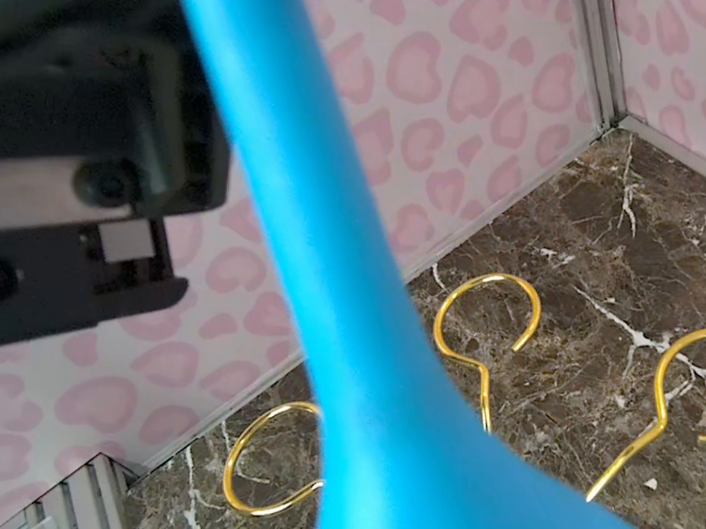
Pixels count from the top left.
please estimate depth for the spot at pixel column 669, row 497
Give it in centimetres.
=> 45.8 centimetres
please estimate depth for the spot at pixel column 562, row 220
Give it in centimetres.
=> 71.2 centimetres
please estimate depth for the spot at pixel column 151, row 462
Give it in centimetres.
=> 82.5 centimetres
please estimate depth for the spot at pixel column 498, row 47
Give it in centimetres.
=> 74.1 centimetres
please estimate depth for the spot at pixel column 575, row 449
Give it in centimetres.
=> 52.7 centimetres
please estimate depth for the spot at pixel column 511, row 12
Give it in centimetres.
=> 72.4 centimetres
